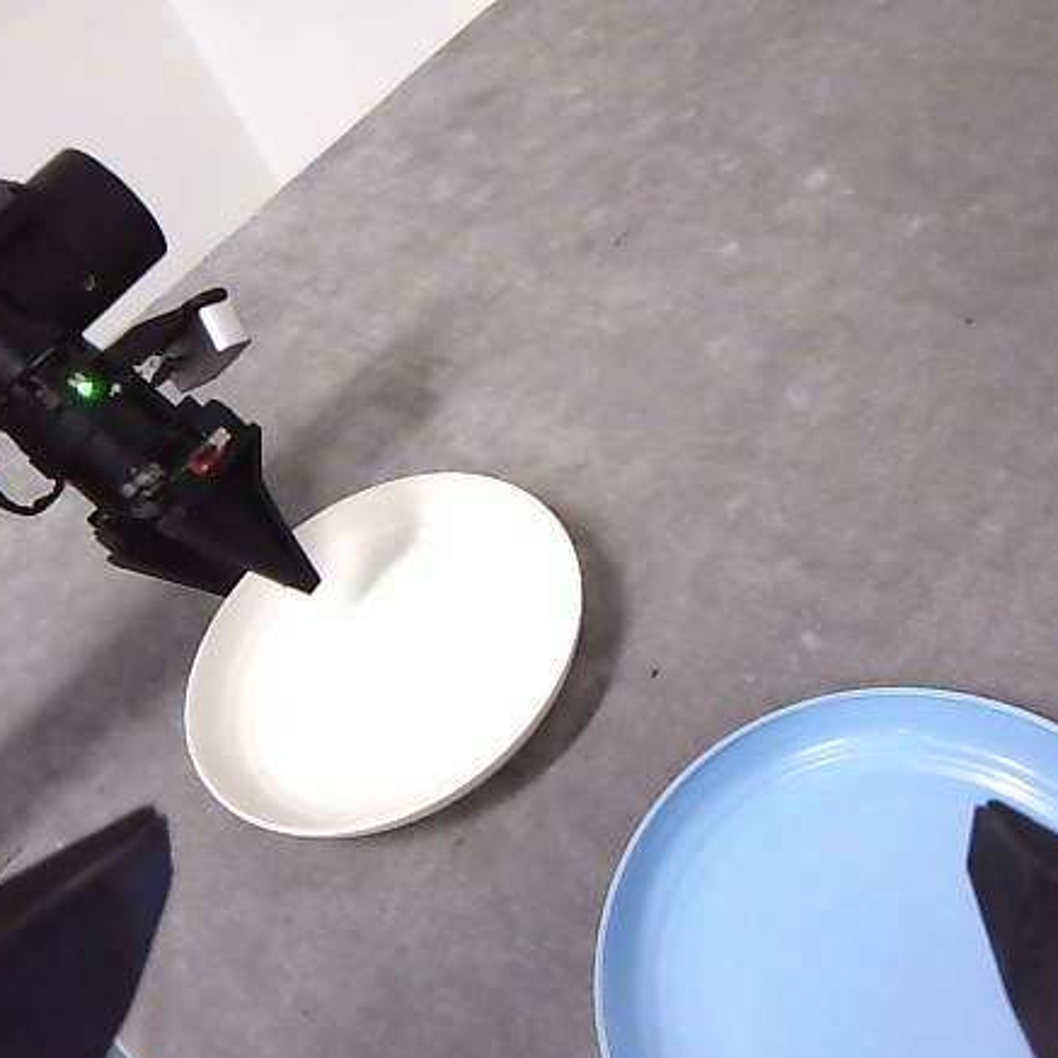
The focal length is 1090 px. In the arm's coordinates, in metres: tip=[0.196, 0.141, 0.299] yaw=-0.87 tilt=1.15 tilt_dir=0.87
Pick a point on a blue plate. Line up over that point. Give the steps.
Blue plate: pixel (913, 921)
Spot straight below the gripper: below the image
Offset right in the image ≈ 0.026 m
Offset up in the image ≈ 0.107 m
Image right, in the arm's axes = (cos(yaw), sin(yaw)) = (cos(-0.87), sin(-0.87)) = (0.645, -0.764)
Image up, in the arm's axes = (-sin(yaw), cos(yaw)) = (0.764, 0.645)
Move = offset right × image right + offset up × image up = 0.026 × (0.645, -0.764) + 0.107 × (0.764, 0.645) = (0.099, 0.049) m
Goal = tip + move = (0.196, 0.141) + (0.099, 0.049) = (0.295, 0.190) m
Distance to move = √(0.099² + 0.049²) = 0.110 m
Already lined up (within 0.02 m)? 0.110 ≥ 0.02, so no
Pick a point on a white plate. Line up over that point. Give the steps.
White plate: pixel (393, 654)
Spot straight below the gripper: below the image
Offset right in the image ≈ -0.183 m
Offset up in the image ≈ 0.267 m
Image right, in the arm's axes = (cos(yaw), sin(yaw)) = (cos(-0.87), sin(-0.87)) = (0.645, -0.764)
Image up, in the arm's axes = (-sin(yaw), cos(yaw)) = (0.764, 0.645)
Move = offset right × image right + offset up × image up = -0.183 × (0.645, -0.764) + 0.267 × (0.764, 0.645) = (0.086, 0.312) m
Goal = tip + move = (0.196, 0.141) + (0.086, 0.312) = (0.282, 0.453) m
Distance to move = √(0.086² + 0.312²) = 0.324 m
Already lined up (within 0.02 m)? 0.324 ≥ 0.02, so no
